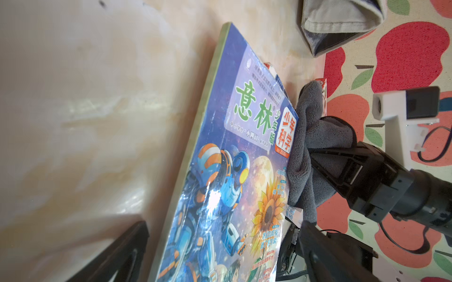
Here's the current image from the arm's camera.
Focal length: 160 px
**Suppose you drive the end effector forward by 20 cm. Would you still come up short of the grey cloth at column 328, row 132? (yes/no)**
no

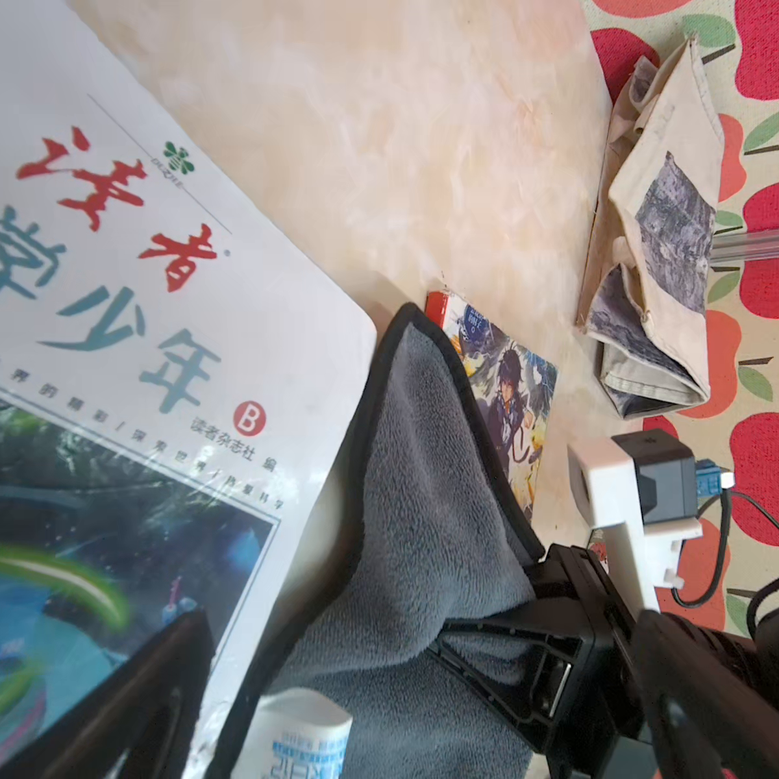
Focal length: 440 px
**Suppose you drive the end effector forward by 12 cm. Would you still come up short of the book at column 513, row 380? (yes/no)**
yes

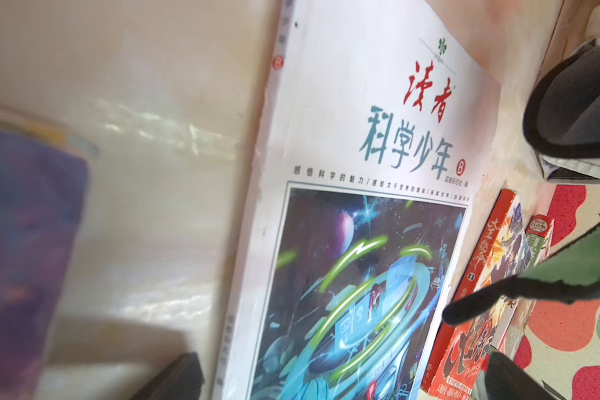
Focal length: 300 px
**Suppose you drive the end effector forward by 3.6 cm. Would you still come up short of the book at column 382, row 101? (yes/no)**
yes

